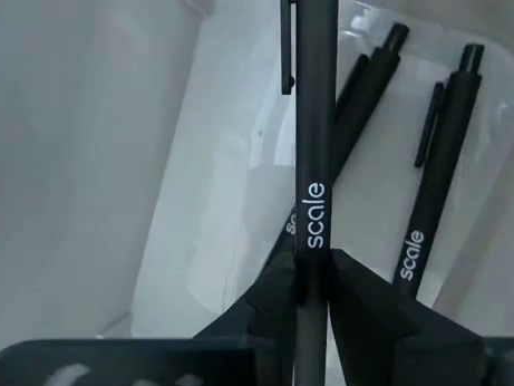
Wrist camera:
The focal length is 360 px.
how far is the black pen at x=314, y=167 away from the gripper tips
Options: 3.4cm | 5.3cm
3.4cm

